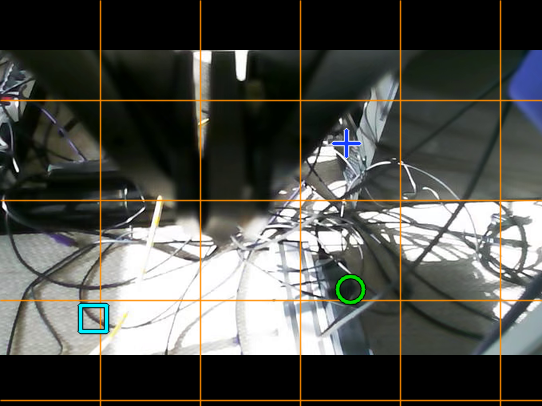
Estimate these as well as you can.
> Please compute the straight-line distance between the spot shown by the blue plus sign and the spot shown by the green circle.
0.322 m
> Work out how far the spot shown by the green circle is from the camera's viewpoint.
0.673 m
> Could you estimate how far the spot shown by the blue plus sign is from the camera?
0.879 m
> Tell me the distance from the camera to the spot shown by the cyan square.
0.654 m
